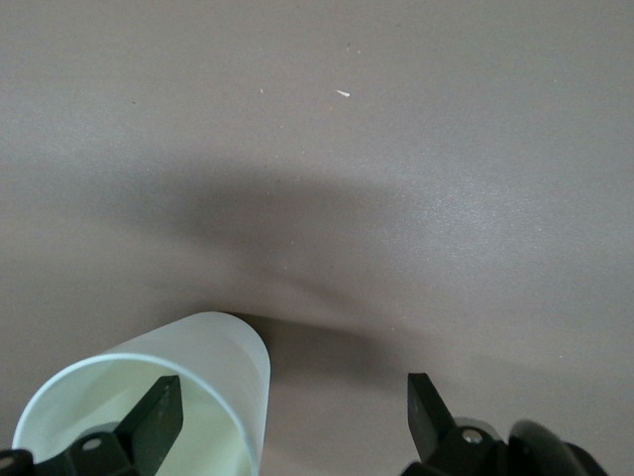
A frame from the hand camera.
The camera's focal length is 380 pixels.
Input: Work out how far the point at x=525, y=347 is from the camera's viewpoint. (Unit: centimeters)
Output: It's about 18.3 cm away.
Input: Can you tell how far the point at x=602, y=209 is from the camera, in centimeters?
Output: I'd say 17.5 cm.
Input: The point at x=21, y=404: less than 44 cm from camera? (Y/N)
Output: Y.
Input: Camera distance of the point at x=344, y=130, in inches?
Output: It's about 7.2 in away.
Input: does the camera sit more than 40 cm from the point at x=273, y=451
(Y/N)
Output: N.
